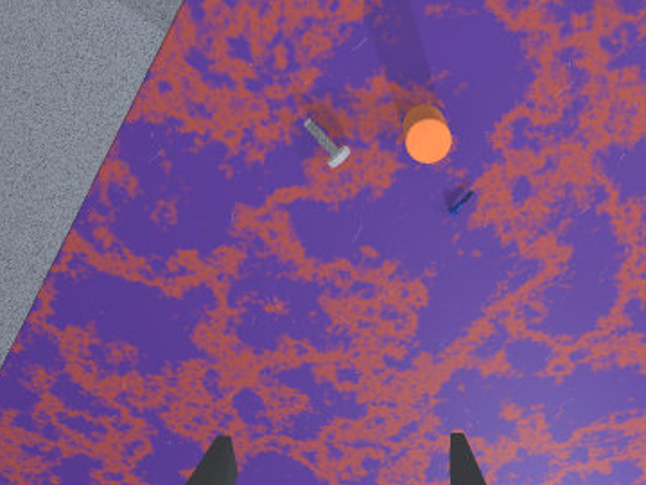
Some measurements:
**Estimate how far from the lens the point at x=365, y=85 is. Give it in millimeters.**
I'd estimate 375 millimeters.

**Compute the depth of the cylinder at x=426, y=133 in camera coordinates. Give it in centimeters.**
It's roughly 34 centimeters from the lens.

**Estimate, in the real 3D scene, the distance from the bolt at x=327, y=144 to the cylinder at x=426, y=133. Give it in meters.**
The distance is about 0.08 meters.

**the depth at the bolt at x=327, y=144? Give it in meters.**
0.39 meters or so.

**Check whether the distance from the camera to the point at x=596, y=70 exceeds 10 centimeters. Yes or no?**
Yes

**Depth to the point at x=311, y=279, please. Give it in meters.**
That's 0.46 meters.

